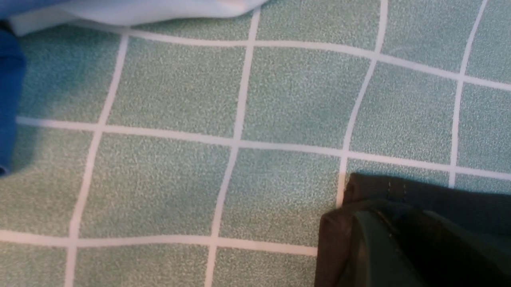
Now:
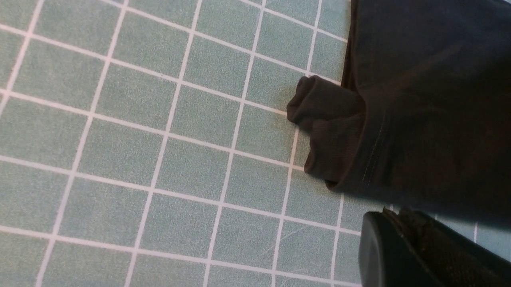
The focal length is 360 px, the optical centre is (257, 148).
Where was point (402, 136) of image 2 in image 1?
out of view
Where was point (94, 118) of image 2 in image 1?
out of view
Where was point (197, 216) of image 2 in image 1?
out of view
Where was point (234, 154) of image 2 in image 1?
out of view
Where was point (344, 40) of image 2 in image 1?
out of view
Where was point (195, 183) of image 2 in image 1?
out of view
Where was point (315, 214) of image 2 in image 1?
out of view
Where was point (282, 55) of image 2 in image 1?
out of view
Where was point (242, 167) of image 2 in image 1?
out of view
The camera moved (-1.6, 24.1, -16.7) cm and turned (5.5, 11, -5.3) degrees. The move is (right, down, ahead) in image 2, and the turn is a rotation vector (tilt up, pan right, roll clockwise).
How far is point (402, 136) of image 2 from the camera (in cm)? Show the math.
Match in image 1: out of view, so can't triangulate
Depth: about 29.4 cm
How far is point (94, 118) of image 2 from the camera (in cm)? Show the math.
Match in image 1: out of view, so can't triangulate
Depth: about 23.3 cm
